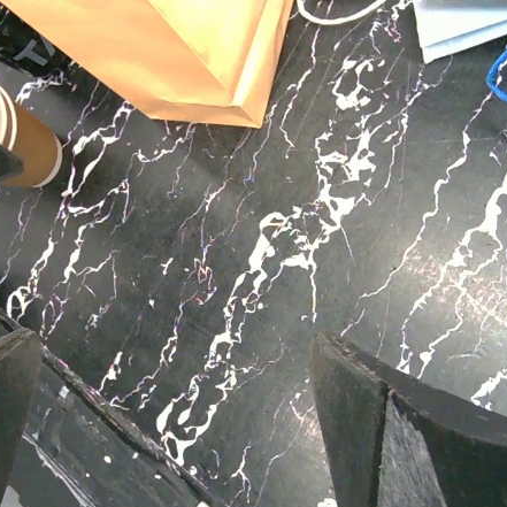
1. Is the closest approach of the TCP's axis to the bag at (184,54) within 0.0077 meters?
no
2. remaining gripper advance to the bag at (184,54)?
21.9 centimeters
